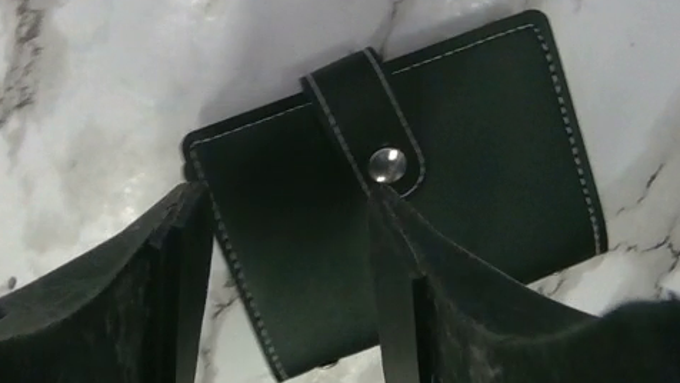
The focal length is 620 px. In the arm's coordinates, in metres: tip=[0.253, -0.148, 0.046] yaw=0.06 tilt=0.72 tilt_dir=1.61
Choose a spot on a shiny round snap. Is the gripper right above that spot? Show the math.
Shiny round snap: at (387, 162)
Going straight down, the gripper lands at: (288, 177)
Offset right in the picture: about 0.027 m
Offset up in the picture: about 0.005 m
Picture right, in the arm's axes = (cos(yaw), sin(yaw)) = (cos(0.06), sin(0.06)) = (0.998, 0.060)
Picture up, in the arm's axes = (-sin(yaw), cos(yaw)) = (-0.060, 0.998)
Move = offset right * picture right + offset up * picture up = 0.027 * (0.998, 0.060) + 0.005 * (-0.060, 0.998) = (0.027, 0.007) m
Goal = tip + move = (0.253, -0.148) + (0.027, 0.007) = (0.280, -0.141) m
Length of the move = sqrt(0.027^2 + 0.007^2) = 0.028 m
Lined up (within 0.02 m)? 0.028 >= 0.02, so no
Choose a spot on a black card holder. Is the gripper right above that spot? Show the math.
Black card holder: at (463, 107)
Going straight down, the gripper lands at: (288, 177)
Offset right in the picture: about 0.049 m
Offset up in the picture: about 0.018 m
Picture right, in the arm's axes = (cos(yaw), sin(yaw)) = (cos(0.06), sin(0.06)) = (0.998, 0.060)
Picture up, in the arm's axes = (-sin(yaw), cos(yaw)) = (-0.060, 0.998)
Move = offset right * picture right + offset up * picture up = 0.049 * (0.998, 0.060) + 0.018 * (-0.060, 0.998) = (0.048, 0.021) m
Goal = tip + move = (0.253, -0.148) + (0.048, 0.021) = (0.301, -0.127) m
Length of the move = sqrt(0.048^2 + 0.021^2) = 0.052 m
Lined up (within 0.02 m)? 0.052 >= 0.02, so no
